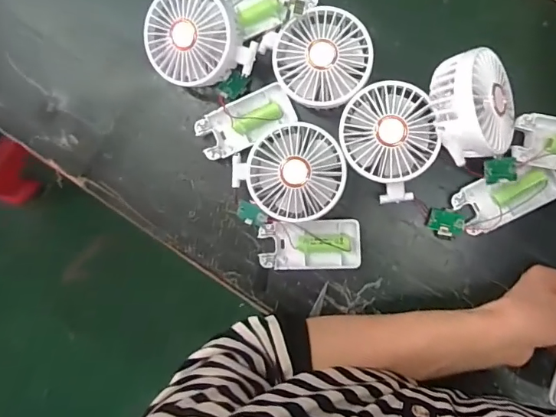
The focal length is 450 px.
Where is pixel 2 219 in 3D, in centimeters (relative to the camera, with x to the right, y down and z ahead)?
(-75.9, 2.6, 131.4)

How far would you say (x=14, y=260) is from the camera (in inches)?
52.35

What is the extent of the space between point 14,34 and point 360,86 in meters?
0.368

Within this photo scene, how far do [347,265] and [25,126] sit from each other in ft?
1.165

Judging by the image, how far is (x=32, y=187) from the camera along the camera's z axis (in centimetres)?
124.9

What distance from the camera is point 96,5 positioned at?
0.465 meters

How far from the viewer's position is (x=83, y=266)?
1.395 meters

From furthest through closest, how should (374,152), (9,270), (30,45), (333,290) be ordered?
(9,270) > (30,45) > (333,290) > (374,152)

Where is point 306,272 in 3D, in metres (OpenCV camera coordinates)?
(0.028, 0.061, 0.436)

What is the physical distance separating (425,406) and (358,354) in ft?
0.291

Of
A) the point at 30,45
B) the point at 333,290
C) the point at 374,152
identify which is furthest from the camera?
the point at 30,45

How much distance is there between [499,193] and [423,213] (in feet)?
0.227

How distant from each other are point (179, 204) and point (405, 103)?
24.0 centimetres

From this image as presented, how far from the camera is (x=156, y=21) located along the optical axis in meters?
0.412

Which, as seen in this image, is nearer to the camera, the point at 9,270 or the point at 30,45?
the point at 30,45

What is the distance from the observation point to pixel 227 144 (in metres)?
0.441

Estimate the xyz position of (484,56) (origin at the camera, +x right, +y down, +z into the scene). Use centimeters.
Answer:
(16.3, -12.0, 33.8)

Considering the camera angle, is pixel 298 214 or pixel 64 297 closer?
pixel 298 214

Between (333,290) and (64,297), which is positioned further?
(64,297)

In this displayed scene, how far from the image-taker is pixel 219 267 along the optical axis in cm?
45.3

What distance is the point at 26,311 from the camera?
1.362 metres

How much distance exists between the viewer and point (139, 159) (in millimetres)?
468

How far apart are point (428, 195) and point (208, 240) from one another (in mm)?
218
